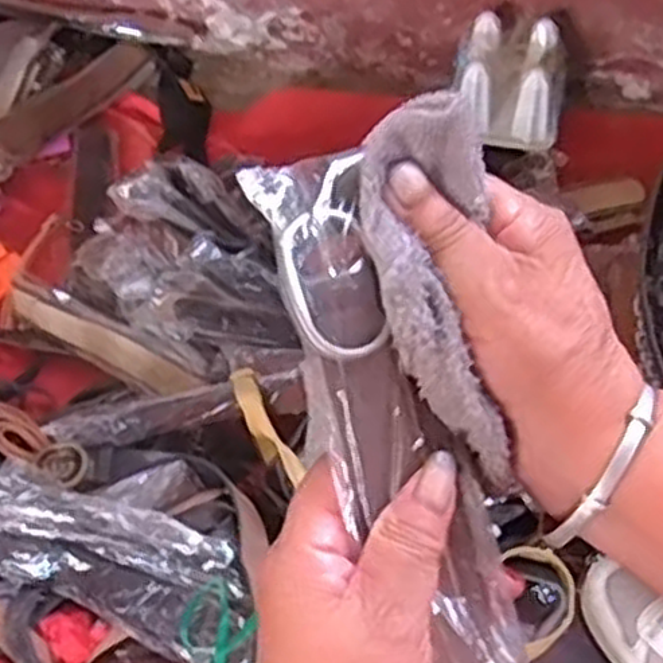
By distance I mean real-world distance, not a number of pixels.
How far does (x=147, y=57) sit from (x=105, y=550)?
67.0 cm

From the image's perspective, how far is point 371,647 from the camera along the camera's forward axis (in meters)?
0.273

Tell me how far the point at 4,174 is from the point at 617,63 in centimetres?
70.3

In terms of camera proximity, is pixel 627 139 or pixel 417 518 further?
pixel 627 139

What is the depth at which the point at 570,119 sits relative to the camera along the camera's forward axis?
1163 mm

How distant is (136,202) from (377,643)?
64.4cm

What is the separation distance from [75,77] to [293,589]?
3.202 ft

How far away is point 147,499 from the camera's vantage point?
0.808 meters

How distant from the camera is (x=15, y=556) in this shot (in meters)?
0.811

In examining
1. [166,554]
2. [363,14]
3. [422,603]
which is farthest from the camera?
[363,14]

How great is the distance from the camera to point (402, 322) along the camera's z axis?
0.295 metres

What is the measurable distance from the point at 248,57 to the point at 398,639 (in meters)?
1.030

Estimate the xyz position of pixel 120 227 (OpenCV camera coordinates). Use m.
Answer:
(-0.192, -0.093, 0.875)

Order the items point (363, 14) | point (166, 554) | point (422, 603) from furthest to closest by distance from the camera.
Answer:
point (363, 14), point (166, 554), point (422, 603)

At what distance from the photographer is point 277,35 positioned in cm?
117.0

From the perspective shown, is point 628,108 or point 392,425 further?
point 628,108

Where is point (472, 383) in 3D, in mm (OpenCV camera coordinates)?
(45, 17, 296)

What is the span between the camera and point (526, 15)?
3.464ft

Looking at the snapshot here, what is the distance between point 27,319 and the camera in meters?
0.994

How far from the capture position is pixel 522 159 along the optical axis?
1.032 m

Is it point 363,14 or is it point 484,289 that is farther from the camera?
point 363,14

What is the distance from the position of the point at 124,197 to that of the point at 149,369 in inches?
6.44

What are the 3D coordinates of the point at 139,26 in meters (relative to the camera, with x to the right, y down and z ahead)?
(-0.235, -0.372, 1.193)
